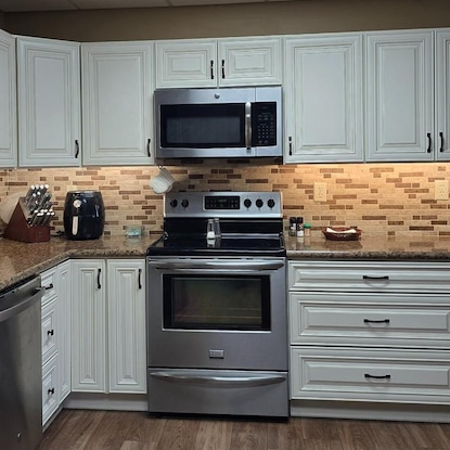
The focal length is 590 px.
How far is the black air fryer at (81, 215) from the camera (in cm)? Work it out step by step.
Endpoints: (84, 190), (84, 240)
Real size ≈ 31.3 cm
Size in the image = 240 − 190 = 50 px
Distance = focal length × real size / size in the image = 590 × 31.3 / 50 = 369.3 cm
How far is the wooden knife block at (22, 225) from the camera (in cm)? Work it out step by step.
Endpoints: (3, 230), (50, 230)
Real size ≈ 29.2 cm
Size in the image = 50 − 3 = 47 px
Distance = focal length × real size / size in the image = 590 × 29.2 / 47 = 366.6 cm
